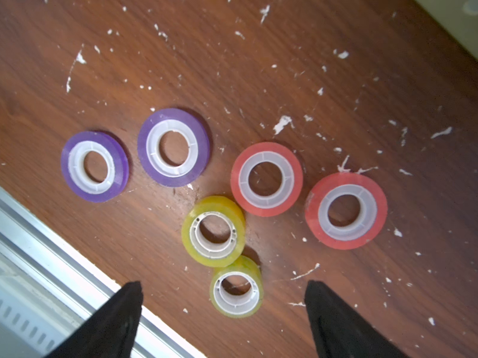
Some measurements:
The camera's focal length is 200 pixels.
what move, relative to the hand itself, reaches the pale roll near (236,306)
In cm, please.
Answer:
right 1.2 centimeters, then down 7.2 centimeters, then forward 4.3 centimeters
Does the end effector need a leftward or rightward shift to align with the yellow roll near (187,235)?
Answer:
left
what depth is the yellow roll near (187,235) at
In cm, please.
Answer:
about 15.5 centimeters
